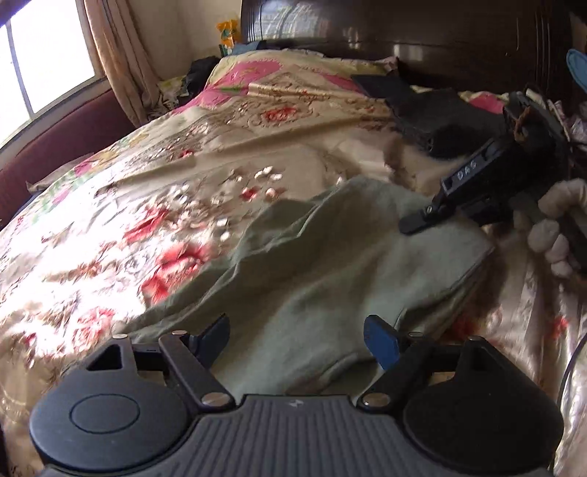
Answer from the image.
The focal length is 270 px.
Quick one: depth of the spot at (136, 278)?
Roughly 305 mm
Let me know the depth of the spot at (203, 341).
Roughly 107 mm
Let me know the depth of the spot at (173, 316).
Roughly 222 mm
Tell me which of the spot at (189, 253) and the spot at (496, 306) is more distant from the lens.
The spot at (189, 253)
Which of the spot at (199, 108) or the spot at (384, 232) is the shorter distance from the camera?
The spot at (384, 232)
